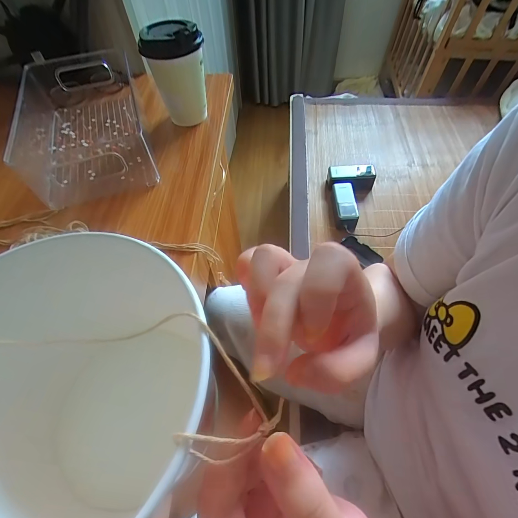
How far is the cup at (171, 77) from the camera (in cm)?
43.8
